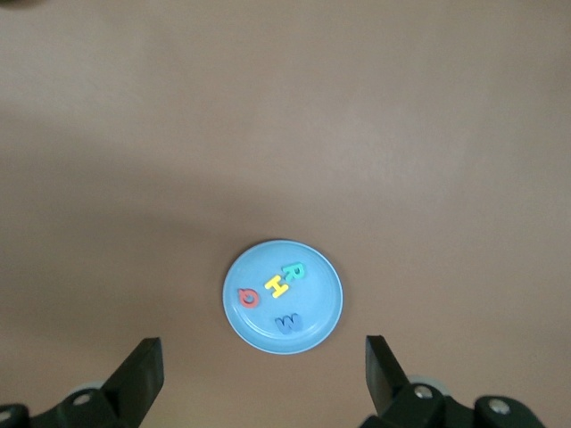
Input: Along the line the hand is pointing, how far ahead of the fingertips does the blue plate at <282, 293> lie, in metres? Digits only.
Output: 0.409
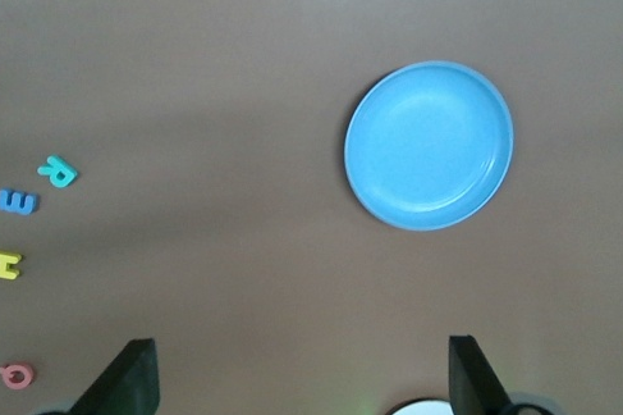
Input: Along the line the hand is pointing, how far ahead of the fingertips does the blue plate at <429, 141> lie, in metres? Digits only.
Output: 0.424
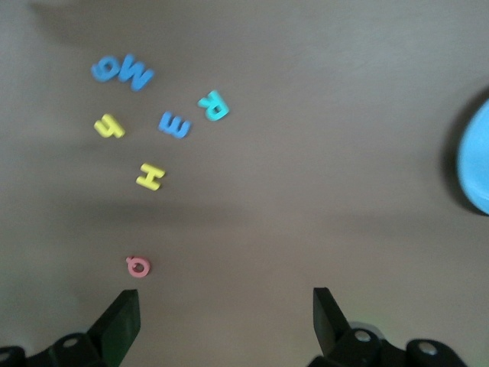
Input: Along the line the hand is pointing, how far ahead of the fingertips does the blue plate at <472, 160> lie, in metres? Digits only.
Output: 0.235
